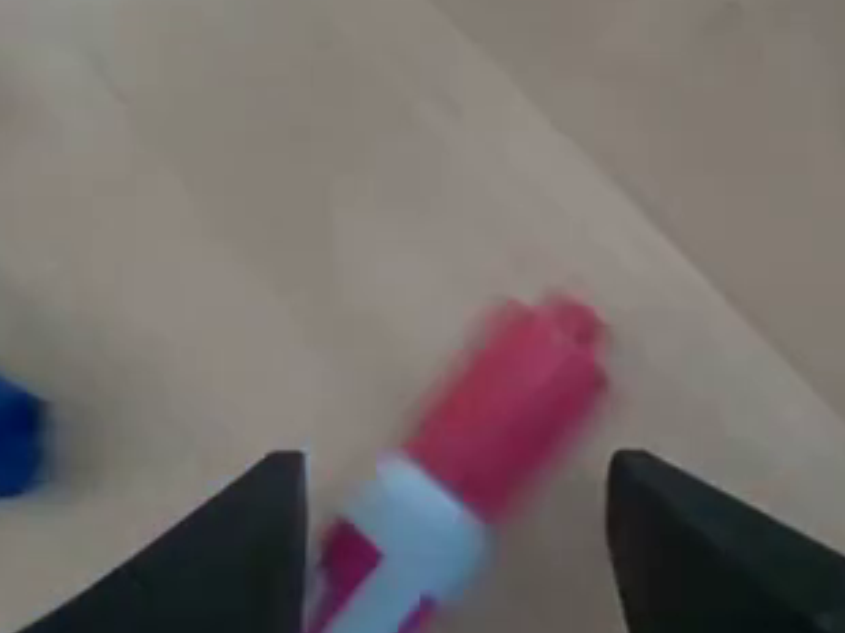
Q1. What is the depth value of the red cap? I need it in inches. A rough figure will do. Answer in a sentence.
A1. The camera is separated from the red cap by 5 in.

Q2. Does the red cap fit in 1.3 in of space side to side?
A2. yes

